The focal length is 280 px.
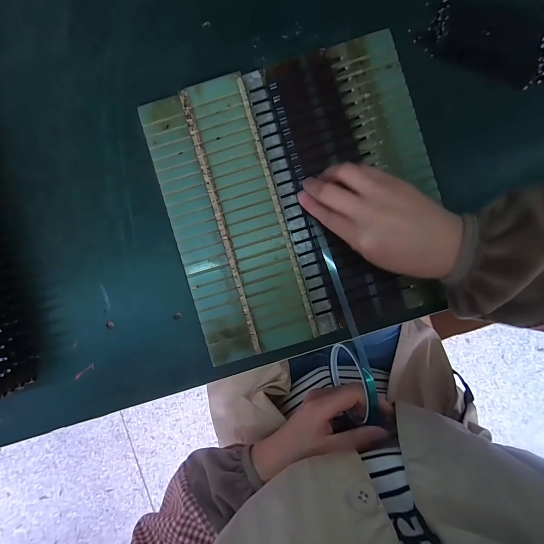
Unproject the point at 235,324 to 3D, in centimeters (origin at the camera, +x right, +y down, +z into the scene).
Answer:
(-3.6, 5.2, 27.6)

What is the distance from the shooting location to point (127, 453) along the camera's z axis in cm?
103.1

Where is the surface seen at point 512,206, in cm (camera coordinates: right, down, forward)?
(17.3, -4.7, 20.3)

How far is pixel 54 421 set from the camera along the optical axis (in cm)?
28.3

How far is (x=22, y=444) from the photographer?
3.381ft

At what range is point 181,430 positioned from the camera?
1036 millimetres

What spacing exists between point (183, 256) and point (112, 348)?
0.119 metres

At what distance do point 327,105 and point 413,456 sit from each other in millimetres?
313

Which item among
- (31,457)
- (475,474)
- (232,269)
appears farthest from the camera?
(31,457)

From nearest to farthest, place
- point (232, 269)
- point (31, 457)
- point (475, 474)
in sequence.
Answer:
1. point (475, 474)
2. point (232, 269)
3. point (31, 457)

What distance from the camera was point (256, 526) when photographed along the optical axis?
195 millimetres

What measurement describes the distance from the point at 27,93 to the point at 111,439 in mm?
1137

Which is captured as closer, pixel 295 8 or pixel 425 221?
pixel 425 221

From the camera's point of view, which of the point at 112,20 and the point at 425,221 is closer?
the point at 425,221

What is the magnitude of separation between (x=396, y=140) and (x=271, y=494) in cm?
32.6

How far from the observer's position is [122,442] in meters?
1.031

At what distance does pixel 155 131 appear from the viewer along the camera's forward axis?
281 mm

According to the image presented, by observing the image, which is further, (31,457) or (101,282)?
(31,457)

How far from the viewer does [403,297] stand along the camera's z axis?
27.5 centimetres

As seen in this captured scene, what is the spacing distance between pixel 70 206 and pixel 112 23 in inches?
7.57

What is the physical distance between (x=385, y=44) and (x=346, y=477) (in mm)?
381

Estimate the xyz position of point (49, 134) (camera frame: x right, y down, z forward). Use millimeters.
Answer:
(-227, -140, 287)

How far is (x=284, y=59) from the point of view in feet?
0.915
